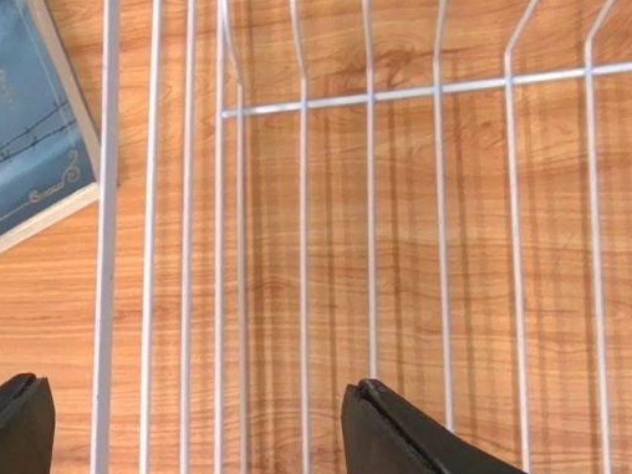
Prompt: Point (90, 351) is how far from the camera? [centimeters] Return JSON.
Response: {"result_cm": 40.5}

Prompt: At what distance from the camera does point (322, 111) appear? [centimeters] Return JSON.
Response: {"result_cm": 39.7}

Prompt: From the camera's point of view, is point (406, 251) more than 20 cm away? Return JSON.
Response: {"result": true}

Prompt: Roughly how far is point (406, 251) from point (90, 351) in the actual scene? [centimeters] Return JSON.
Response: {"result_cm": 16.8}

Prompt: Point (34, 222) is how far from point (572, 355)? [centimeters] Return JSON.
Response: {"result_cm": 26.4}

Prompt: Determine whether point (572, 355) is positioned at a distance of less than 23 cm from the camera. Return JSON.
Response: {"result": false}

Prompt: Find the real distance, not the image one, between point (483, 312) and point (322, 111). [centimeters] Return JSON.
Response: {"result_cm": 12.1}

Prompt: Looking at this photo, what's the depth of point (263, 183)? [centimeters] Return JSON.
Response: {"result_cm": 39.8}

